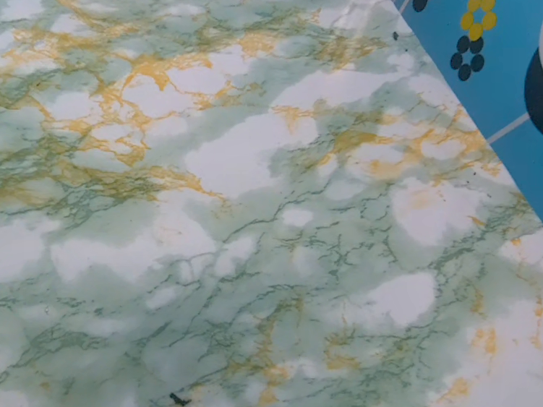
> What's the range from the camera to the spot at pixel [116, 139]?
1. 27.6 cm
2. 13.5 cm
1
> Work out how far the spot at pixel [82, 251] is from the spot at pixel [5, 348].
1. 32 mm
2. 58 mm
2
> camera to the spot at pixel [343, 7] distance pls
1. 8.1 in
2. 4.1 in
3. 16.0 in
3
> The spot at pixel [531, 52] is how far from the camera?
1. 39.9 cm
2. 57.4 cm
1
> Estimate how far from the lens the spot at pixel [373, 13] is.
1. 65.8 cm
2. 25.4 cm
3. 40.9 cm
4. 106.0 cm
3
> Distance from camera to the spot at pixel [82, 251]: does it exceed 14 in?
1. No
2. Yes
1
